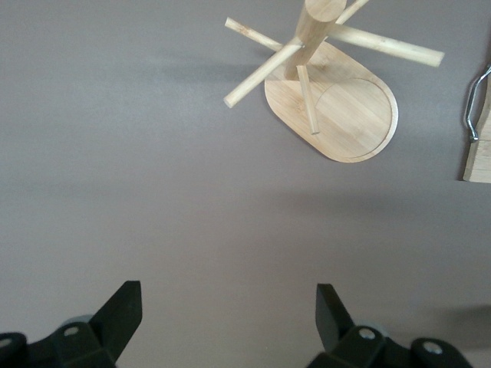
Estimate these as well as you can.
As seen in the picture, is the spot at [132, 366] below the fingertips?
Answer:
Yes
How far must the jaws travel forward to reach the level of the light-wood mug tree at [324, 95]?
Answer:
~30.5 cm
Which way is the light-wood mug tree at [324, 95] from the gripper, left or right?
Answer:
Right
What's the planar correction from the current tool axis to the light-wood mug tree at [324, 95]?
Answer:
12.7 cm to the right, 17.7 cm up
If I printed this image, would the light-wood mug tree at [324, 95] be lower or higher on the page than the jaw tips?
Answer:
Higher
